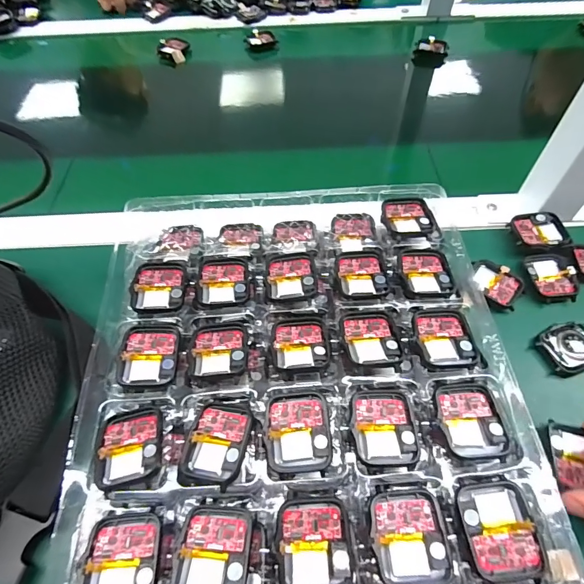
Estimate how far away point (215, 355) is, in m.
0.26
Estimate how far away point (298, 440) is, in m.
0.22
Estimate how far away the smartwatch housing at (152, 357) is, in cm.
26.0
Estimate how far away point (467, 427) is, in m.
0.23
